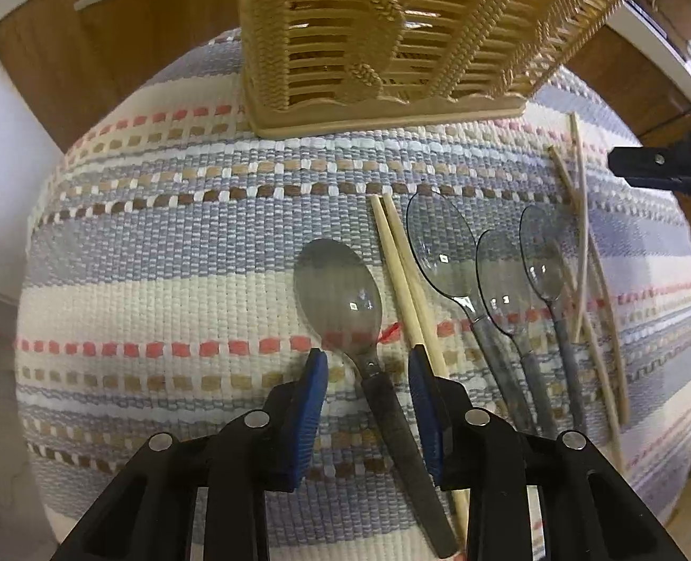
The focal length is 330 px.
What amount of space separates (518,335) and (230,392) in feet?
0.46

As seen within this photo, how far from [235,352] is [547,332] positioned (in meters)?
0.16

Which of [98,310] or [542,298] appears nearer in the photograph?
[98,310]

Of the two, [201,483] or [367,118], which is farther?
[367,118]

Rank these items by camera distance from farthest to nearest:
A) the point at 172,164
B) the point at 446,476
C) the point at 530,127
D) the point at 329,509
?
the point at 530,127 → the point at 172,164 → the point at 329,509 → the point at 446,476

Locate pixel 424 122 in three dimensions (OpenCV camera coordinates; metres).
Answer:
(0.041, -0.085, 0.156)

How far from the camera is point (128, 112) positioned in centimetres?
14.7

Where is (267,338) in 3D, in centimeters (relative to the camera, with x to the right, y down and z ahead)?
(-3.3, 2.4, 13.3)

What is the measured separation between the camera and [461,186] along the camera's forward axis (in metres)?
0.16

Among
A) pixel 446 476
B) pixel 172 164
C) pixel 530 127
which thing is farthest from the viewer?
pixel 530 127

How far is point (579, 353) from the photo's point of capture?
15.2cm

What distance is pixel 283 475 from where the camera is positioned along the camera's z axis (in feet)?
0.22

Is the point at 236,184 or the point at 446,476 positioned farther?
the point at 236,184

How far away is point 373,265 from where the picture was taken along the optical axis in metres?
0.15

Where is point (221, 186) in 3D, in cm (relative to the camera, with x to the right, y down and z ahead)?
(-6.0, -4.5, 14.4)

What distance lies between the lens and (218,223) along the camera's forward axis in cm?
14.0

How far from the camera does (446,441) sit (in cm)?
7.2

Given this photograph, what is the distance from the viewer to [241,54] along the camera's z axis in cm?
16.6

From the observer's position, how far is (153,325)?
12.7cm

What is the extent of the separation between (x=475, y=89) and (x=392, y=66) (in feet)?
0.17

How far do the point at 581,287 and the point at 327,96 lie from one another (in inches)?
7.06

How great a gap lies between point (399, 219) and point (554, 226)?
10.4 centimetres
